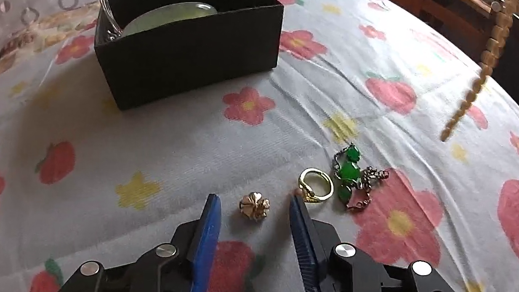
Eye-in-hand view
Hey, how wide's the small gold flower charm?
0.6 in

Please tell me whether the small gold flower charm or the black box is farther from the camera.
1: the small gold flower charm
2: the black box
2

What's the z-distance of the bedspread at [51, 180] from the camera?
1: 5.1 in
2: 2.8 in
1

